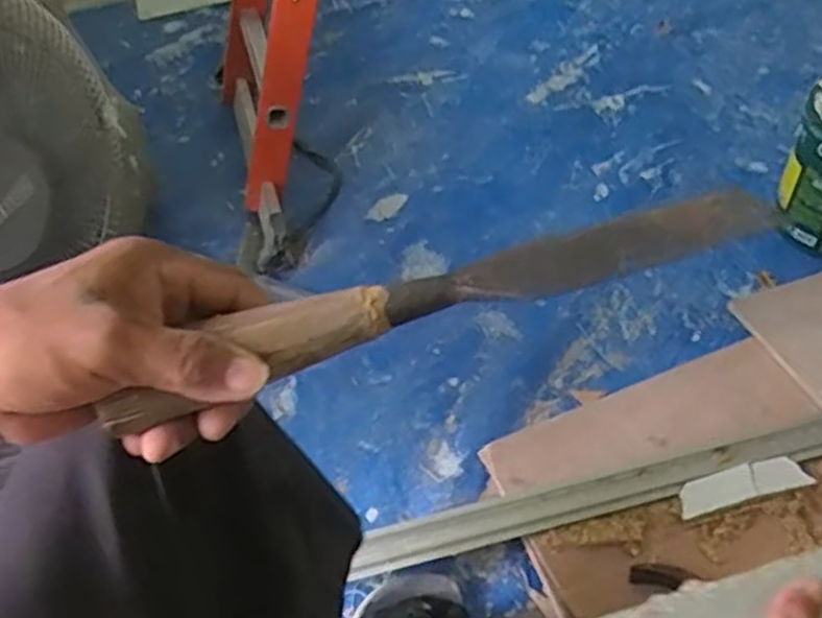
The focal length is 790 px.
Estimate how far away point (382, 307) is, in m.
0.344
